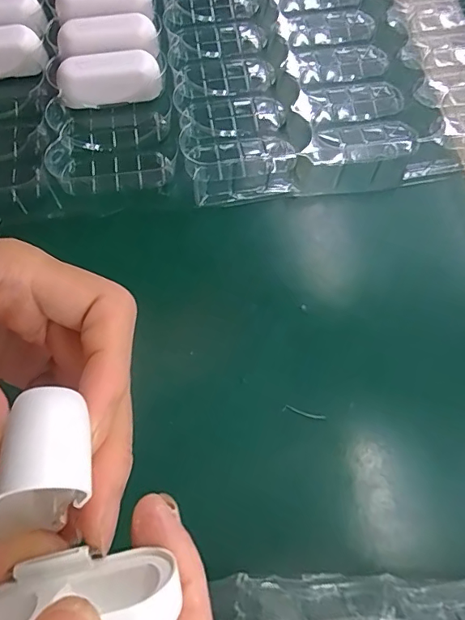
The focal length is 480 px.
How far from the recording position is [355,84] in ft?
0.967

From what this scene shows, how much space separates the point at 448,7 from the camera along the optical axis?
1.018 feet

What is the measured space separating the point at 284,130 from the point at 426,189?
3.56 inches

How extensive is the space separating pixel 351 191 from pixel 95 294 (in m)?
0.188

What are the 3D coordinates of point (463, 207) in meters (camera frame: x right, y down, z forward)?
(0.130, -0.063, 0.282)

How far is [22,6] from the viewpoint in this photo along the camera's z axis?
0.267 metres

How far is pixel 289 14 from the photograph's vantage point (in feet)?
0.995

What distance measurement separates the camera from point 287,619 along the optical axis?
0.218 metres

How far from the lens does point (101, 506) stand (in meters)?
0.141

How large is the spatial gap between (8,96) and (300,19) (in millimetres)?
206

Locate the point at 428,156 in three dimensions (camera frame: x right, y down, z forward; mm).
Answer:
(116, -96, 287)

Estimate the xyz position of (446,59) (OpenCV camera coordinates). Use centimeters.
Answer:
(13.9, -16.5, 30.0)

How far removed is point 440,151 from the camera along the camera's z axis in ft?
0.937

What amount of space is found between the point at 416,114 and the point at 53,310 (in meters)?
0.254

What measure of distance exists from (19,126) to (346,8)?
0.238 m

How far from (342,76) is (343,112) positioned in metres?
0.029

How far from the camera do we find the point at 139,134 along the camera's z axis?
0.275 meters

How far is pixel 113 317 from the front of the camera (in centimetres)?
15.4
